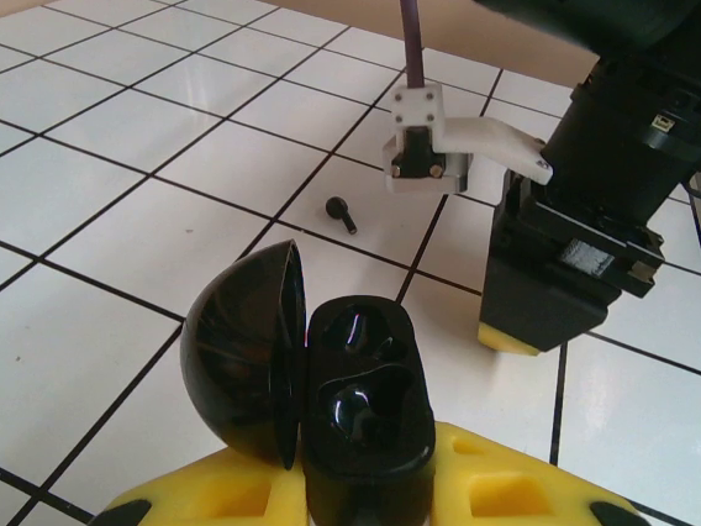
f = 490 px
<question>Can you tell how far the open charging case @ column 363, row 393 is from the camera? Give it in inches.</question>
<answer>Estimated at 3.1 in.</answer>
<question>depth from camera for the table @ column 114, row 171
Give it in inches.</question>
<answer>About 13.9 in.</answer>
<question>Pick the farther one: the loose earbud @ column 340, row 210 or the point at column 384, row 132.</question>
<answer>The farther one is the point at column 384, row 132.</answer>
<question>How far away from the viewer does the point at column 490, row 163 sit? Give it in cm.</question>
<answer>That's 42.5 cm.</answer>
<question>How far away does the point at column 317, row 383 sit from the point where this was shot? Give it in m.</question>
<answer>About 0.077 m from the camera.</answer>
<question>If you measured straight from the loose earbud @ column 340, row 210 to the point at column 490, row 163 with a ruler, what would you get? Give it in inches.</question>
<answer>They're about 6.4 in apart.</answer>
